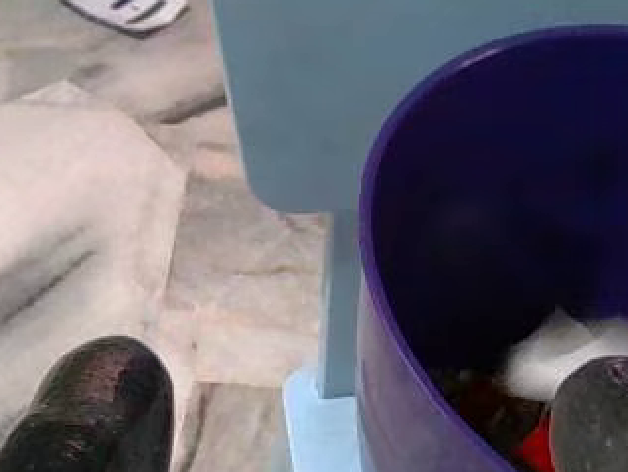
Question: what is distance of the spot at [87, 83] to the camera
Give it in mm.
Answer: 1265 millimeters

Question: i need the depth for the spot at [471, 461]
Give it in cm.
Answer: 25.9 centimeters

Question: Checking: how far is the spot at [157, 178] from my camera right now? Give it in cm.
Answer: 113.9 centimeters

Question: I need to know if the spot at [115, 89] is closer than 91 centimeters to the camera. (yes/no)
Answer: No

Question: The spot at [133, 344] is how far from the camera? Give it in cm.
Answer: 10.2 centimeters

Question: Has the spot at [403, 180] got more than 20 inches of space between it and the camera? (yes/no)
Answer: No

